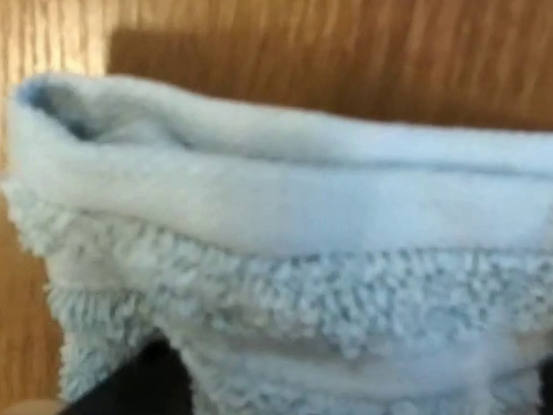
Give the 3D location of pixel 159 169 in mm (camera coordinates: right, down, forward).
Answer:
(-21, -7, 120)

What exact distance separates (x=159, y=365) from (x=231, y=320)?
0.053 feet

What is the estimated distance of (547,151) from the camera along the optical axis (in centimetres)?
11.8

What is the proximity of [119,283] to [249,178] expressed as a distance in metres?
0.035

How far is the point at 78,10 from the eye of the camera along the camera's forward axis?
120 millimetres

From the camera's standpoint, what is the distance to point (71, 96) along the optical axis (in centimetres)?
12.0

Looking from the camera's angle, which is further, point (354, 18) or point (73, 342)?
point (73, 342)

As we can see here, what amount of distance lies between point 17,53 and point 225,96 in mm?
39

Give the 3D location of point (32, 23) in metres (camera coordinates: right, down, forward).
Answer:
(-0.043, -0.032, 0.121)

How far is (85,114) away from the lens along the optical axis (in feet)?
0.403

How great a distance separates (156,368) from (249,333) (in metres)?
0.019

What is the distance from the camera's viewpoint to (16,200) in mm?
129

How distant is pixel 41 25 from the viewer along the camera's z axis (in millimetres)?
121

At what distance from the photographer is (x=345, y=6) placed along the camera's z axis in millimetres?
116

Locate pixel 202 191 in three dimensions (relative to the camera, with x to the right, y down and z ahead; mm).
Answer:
(-13, -3, 120)

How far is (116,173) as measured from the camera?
0.396ft

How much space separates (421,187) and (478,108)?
0.016m

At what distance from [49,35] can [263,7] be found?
3.8 cm

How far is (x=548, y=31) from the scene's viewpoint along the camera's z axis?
0.376ft
